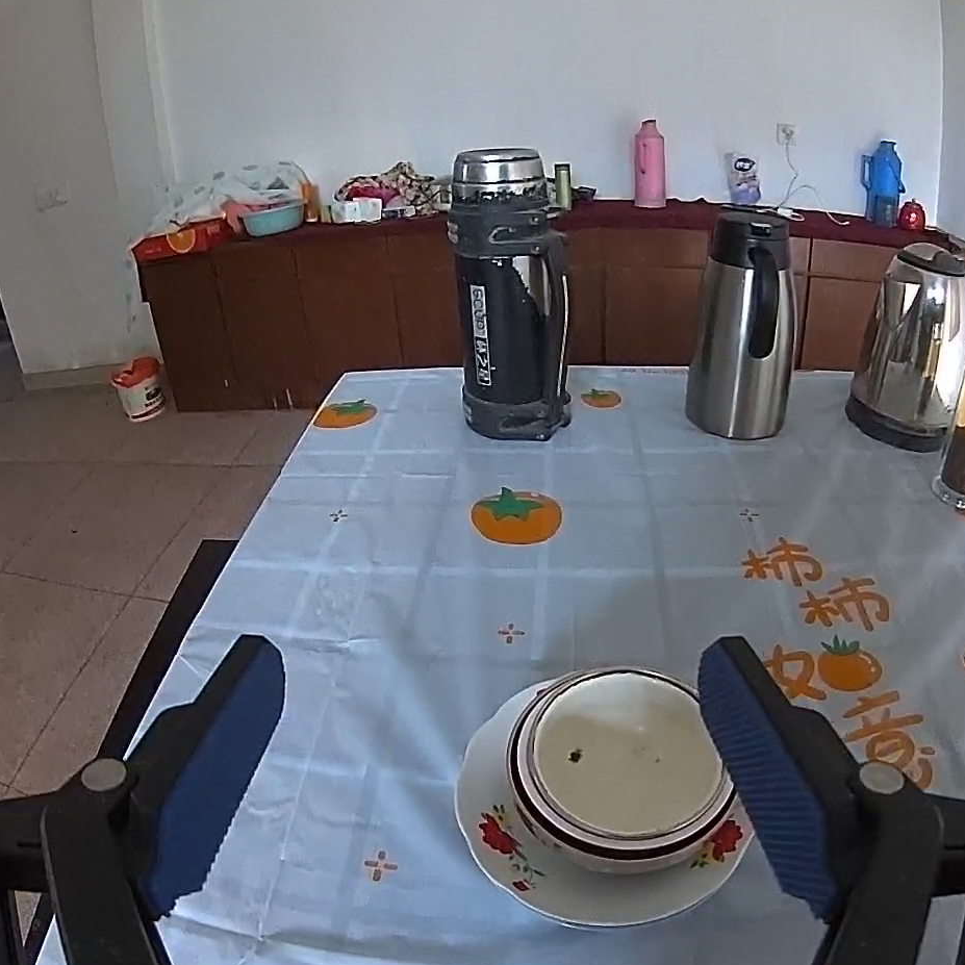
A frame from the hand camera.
how far the desk at (x=586, y=579) from the flowered plate at (x=602, y=896)
(in cm) Return JSON. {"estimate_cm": 29.9}
Ignore everything else; how wide is the dark thermos at (x=510, y=296) (cm)? Return JSON. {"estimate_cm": 12.3}
distance camera the steel carafe at (x=744, y=327)
(in cm) Return JSON. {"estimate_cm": 66.9}
What's the camera's distance to the shiny kettle at (x=916, y=348) (cm)? Return JSON. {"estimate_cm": 65.6}
